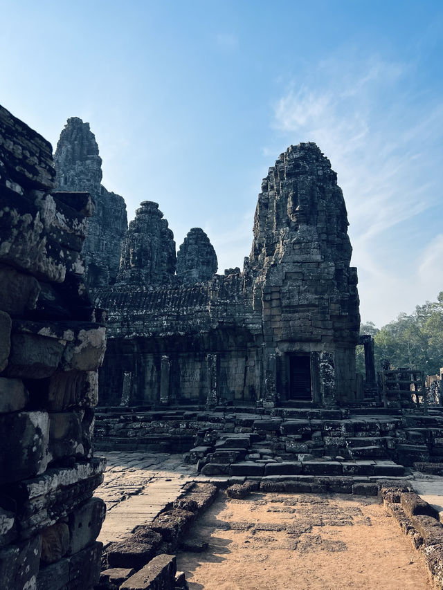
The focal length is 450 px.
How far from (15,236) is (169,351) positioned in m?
16.2

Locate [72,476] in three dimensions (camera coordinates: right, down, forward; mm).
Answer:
(-1068, 1299, 3209)

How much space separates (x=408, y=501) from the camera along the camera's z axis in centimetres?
720

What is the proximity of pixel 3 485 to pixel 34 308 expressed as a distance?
3.68 ft

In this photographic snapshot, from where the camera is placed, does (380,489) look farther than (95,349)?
Yes

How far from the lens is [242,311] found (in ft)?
56.2

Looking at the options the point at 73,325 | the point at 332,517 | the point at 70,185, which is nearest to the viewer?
the point at 73,325

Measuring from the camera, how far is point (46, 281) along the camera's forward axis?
3.39m

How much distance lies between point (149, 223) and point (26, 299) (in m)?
24.2

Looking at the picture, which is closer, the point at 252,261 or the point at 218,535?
the point at 218,535

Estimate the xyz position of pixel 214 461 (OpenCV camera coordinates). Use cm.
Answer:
(-17, 391, 1055)

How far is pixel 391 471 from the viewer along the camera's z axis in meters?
9.77

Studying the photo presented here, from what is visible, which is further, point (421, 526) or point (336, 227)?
point (336, 227)

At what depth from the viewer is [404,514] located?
23.3 ft

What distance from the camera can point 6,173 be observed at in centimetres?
308

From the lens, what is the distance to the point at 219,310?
1750cm

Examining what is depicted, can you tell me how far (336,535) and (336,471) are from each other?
3440 millimetres

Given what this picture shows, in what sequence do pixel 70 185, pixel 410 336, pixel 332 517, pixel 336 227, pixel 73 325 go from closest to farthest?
pixel 73 325 → pixel 332 517 → pixel 336 227 → pixel 70 185 → pixel 410 336

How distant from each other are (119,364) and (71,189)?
2177 cm

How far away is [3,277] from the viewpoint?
112 inches

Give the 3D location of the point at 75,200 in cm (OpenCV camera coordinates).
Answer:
(-125, -82, 386)

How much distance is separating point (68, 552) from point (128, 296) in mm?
16928

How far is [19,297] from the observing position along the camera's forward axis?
297cm
